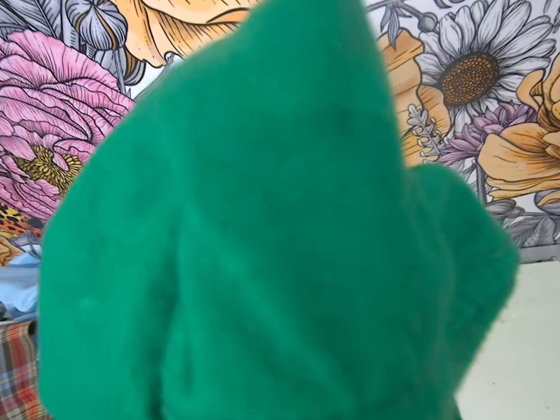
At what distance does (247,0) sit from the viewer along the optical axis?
29.2 centimetres

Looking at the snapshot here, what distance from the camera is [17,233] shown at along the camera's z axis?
577mm

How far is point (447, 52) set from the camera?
12.19 inches

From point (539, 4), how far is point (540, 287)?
36.5cm

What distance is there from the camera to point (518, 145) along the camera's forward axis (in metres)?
0.381

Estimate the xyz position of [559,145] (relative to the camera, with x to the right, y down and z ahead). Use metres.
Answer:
(0.321, -0.069, 0.378)

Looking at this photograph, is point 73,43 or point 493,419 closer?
point 73,43

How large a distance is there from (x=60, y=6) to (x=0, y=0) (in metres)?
0.053

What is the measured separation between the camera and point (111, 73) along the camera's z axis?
0.351 metres

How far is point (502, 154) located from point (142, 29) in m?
0.411

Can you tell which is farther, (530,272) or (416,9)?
(530,272)

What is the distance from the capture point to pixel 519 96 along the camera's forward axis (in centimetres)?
33.7

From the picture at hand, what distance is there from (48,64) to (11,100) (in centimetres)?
7.6

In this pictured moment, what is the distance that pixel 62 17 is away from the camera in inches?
12.34

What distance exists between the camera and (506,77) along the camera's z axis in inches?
12.71

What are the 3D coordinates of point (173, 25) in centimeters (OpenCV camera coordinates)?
(-9.8, -15.9, 31.2)

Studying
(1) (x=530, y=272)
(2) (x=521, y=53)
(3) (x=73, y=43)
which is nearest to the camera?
(2) (x=521, y=53)
